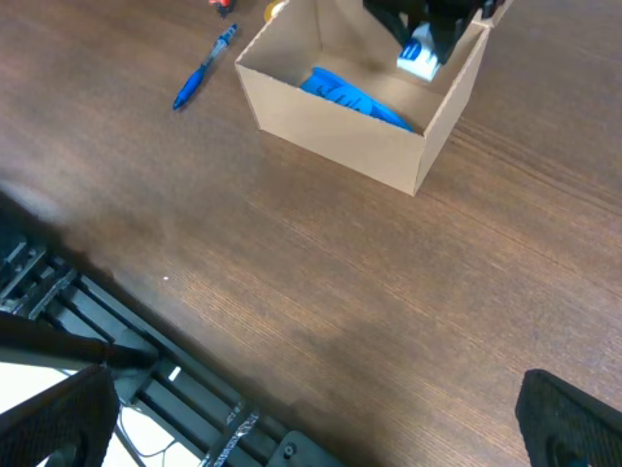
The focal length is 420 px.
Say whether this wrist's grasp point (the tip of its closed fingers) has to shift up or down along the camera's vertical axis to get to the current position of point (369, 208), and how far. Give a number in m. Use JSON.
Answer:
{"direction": "up", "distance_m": 0.060}

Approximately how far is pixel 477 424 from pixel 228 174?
341mm

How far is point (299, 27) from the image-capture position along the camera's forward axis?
1.468 ft

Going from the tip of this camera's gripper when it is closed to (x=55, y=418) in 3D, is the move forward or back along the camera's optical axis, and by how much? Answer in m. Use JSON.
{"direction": "back", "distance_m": 0.021}

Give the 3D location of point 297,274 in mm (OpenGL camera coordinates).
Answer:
(-13, -40, -410)

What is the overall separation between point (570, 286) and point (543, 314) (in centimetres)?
3.8

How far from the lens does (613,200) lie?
0.40 meters

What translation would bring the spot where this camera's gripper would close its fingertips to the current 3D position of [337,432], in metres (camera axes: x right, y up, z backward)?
(0.021, -0.133, -0.257)

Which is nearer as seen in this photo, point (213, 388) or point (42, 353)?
point (42, 353)

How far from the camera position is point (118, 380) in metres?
0.36

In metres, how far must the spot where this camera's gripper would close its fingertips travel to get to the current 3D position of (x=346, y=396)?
0.29

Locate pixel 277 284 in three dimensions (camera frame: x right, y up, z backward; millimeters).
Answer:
(-32, -50, -409)

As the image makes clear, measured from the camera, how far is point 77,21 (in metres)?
0.60

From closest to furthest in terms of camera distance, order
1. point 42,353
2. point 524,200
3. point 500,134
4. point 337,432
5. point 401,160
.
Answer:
1. point 42,353
2. point 337,432
3. point 401,160
4. point 524,200
5. point 500,134

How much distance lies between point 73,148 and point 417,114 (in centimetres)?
40.9

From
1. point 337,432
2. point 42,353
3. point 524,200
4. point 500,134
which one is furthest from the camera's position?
point 500,134

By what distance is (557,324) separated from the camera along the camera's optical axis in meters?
0.36

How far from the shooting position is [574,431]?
7.4cm

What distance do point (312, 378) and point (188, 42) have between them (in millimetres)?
451

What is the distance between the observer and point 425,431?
0.34 m

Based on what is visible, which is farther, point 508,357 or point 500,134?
point 500,134

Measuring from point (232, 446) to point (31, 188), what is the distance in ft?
1.24

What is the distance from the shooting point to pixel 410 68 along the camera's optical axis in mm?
331

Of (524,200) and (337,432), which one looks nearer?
(337,432)

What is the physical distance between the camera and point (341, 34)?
0.48 metres

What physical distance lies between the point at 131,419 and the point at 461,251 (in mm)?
339

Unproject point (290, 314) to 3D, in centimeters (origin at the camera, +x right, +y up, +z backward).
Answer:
(-1.8, -7.6, -39.6)
